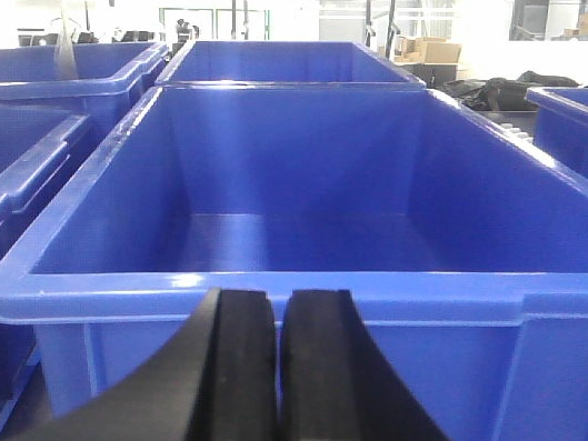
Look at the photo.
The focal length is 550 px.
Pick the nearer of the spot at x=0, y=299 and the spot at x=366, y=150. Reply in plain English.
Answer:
The spot at x=0, y=299 is the nearer one.
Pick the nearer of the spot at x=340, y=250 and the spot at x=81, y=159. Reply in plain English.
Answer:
The spot at x=81, y=159 is the nearer one.
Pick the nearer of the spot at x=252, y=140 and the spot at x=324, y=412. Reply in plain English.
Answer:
The spot at x=324, y=412 is the nearer one.
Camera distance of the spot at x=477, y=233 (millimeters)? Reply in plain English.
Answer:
That's 525 mm.
